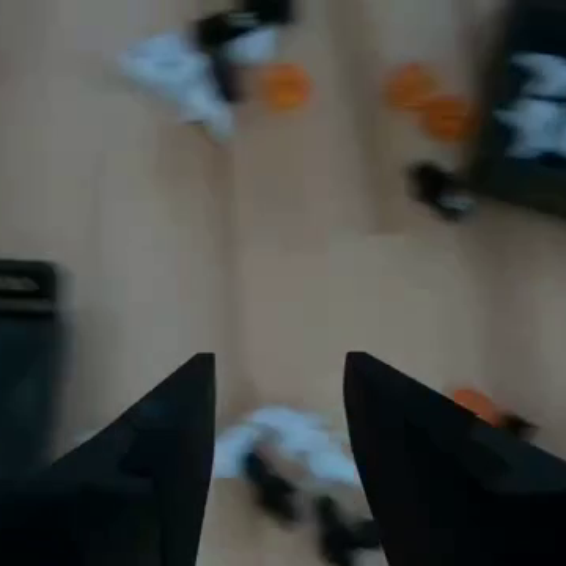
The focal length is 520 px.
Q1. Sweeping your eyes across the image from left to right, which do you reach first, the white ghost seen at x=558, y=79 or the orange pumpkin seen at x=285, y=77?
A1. the orange pumpkin

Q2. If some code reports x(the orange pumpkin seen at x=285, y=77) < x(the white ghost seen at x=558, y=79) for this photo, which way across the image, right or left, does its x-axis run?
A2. right

